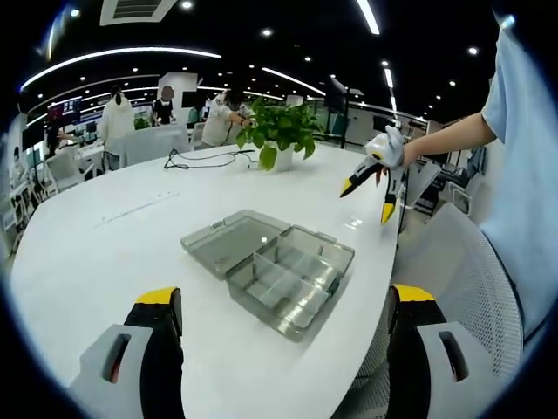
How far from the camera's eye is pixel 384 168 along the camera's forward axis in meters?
0.38

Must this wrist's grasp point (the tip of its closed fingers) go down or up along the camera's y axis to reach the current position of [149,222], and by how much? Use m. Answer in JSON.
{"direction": "up", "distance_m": 0.026}

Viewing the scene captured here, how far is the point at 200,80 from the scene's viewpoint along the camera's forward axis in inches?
174.45

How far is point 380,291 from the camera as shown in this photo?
0.25m

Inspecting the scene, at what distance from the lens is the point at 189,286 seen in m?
0.23

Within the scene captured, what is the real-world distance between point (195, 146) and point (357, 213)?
2836mm

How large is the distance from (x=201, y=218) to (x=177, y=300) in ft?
1.08

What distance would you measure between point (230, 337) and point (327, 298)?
12.3 cm

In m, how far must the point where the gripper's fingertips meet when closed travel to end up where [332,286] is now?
0.11

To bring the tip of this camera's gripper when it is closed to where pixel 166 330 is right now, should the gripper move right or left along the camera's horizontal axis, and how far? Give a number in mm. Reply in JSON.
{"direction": "left", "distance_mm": 55}

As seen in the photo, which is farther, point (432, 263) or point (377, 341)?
point (432, 263)

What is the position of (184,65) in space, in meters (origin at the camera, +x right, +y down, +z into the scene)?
(-2.838, -4.080, 3.505)

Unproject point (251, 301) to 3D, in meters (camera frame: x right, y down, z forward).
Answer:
(-0.036, 0.107, 0.189)

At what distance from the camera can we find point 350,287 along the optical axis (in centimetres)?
25.7

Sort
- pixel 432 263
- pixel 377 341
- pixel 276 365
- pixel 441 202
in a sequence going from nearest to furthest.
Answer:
pixel 276 365, pixel 377 341, pixel 432 263, pixel 441 202

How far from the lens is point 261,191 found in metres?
0.56

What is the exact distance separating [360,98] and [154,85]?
6.62 meters

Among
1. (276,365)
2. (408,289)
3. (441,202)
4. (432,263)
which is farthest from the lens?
(441,202)

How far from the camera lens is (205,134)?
1788 mm

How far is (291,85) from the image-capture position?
4759mm

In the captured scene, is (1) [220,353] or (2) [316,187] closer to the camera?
(1) [220,353]

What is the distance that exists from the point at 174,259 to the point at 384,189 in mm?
807

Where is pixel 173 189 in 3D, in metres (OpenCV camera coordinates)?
(-0.354, -0.059, 0.513)

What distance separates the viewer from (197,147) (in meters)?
2.64

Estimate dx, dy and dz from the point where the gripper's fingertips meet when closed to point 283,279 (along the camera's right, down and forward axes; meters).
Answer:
(-0.003, 0.034, 0.110)

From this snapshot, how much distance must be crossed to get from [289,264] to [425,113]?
6835 mm
